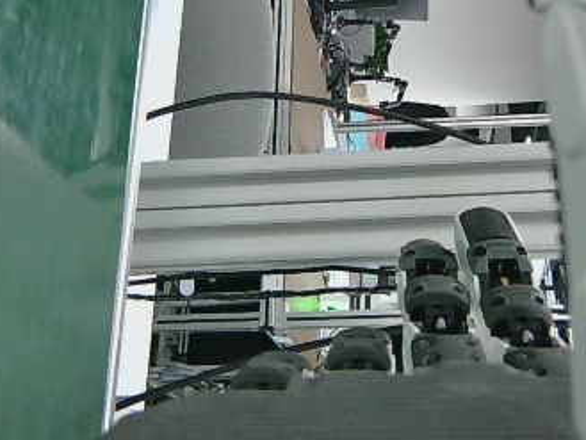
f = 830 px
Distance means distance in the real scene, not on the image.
point-to-point distance pixel <462, 401>–pixel <6, 48>:
19.7 cm
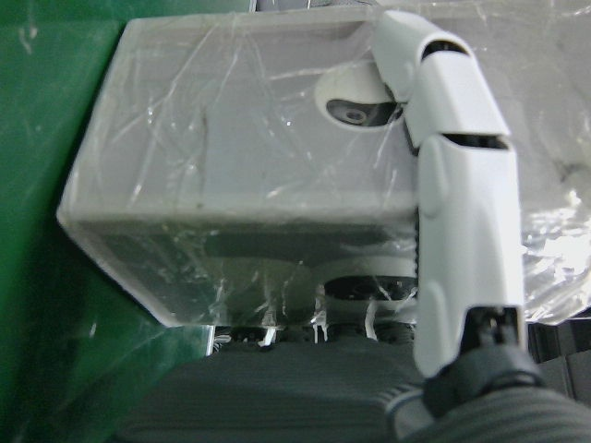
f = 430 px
point-to-point distance pixel <307, 114>–pixel <536, 301>:
8.7 cm
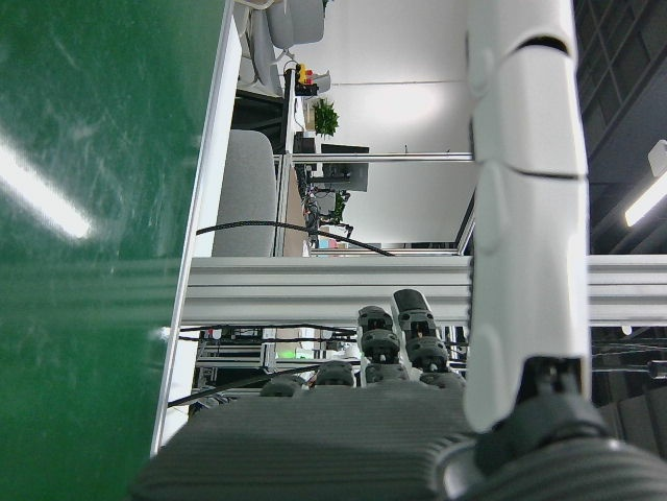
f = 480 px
point-to-point distance pixel <190, 127>–pixel <10, 272>:
19.9 cm
